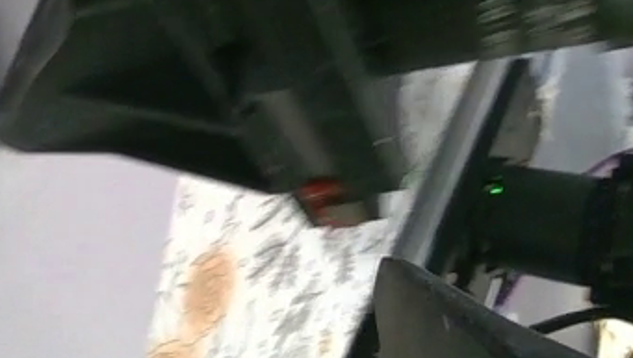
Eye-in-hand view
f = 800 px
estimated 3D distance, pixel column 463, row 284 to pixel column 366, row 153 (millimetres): 346
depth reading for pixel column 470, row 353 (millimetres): 106
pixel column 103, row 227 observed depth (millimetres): 234
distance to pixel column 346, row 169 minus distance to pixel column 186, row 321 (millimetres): -140
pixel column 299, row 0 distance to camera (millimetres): 97
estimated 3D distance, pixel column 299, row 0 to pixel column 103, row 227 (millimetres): 155
